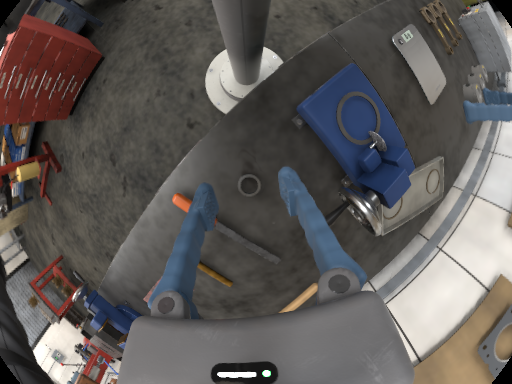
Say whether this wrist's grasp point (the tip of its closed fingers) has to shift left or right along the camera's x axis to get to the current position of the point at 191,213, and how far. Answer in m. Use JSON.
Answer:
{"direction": "left", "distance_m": 0.043}

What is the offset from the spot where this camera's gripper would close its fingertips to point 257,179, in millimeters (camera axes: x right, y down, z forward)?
(11, -23, 188)

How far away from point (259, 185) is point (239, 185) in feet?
0.132

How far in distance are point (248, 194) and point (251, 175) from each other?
0.131 ft

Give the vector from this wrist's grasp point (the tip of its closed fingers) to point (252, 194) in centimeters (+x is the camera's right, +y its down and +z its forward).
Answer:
(0.1, 0.7, 19.7)

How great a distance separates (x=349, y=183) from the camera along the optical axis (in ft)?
1.235

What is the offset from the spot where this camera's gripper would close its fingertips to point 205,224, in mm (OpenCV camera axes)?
(-34, 29, -29)

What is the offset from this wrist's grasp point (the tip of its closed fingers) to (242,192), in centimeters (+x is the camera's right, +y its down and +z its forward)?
(-1.9, 0.2, 19.5)

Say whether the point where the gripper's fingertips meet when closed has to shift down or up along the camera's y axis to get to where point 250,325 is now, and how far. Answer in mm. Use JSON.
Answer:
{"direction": "down", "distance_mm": 44}

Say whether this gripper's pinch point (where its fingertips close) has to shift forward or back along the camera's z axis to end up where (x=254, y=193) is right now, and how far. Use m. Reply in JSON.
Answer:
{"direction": "forward", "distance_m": 0.196}

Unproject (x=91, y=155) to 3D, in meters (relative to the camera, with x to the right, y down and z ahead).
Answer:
(-1.461, -0.324, 1.139)

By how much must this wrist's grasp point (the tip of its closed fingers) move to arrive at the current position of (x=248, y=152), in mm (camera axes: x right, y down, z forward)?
(-6, -77, 179)

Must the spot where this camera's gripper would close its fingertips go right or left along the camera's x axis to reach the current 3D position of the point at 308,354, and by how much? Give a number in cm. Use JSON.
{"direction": "right", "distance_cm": 2.3}

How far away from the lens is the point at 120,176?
3.971 feet

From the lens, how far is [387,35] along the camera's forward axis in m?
0.263

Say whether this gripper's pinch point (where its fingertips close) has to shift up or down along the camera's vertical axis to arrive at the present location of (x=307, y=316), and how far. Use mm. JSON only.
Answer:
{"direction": "down", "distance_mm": 40}

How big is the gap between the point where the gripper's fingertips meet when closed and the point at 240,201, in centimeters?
21.2

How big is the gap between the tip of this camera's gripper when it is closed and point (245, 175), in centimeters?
18.8

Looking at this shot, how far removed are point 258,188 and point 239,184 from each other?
0.128ft

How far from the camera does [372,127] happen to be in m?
0.295
